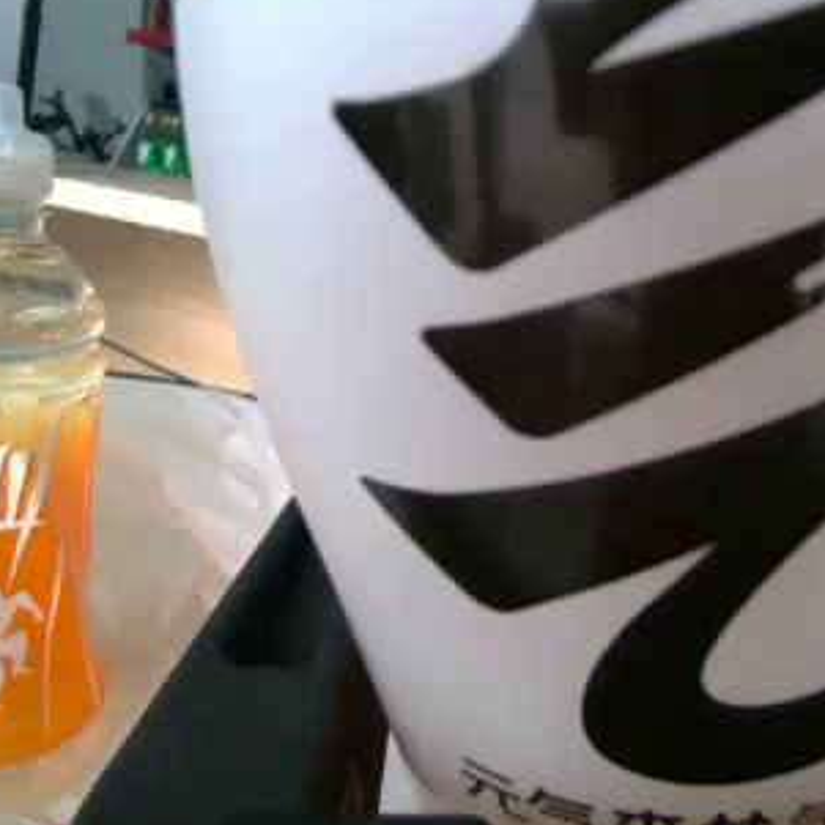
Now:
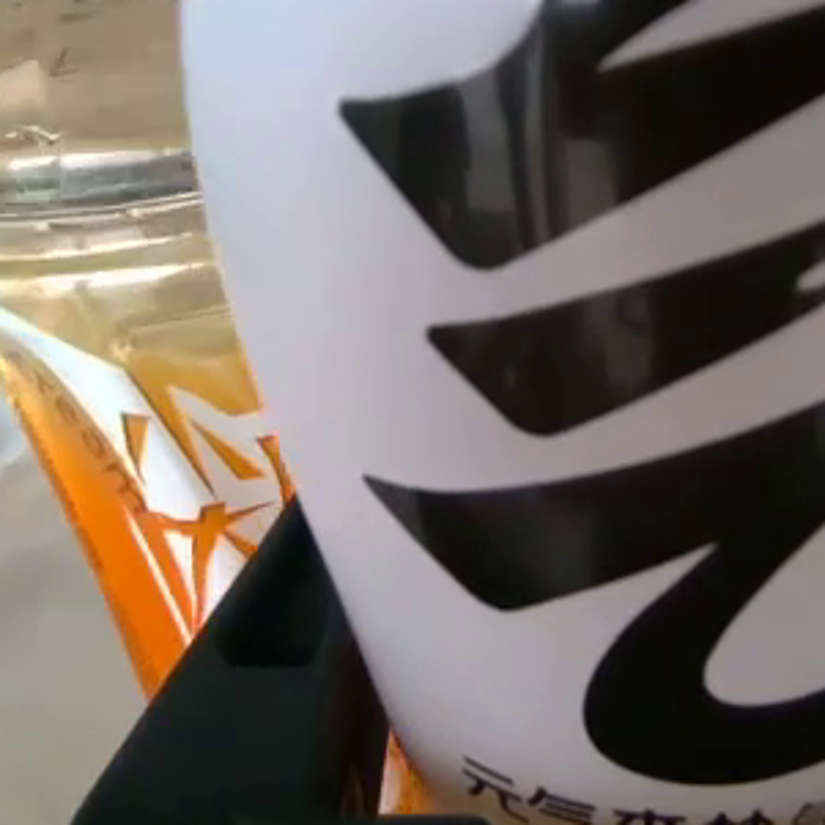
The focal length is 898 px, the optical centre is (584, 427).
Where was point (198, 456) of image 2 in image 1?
out of view
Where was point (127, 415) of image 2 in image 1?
out of view
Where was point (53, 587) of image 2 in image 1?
out of view
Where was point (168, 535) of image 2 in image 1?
out of view
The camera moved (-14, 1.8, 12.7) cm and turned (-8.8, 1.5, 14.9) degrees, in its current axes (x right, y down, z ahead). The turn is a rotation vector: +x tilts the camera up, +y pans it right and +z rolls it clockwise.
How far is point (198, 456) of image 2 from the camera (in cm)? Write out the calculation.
Match in image 1: out of view, so can't triangulate
Estimated depth ≈ 13.1 cm
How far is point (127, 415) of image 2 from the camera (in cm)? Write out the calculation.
Match in image 1: out of view, so can't triangulate
Estimated depth ≈ 12.6 cm
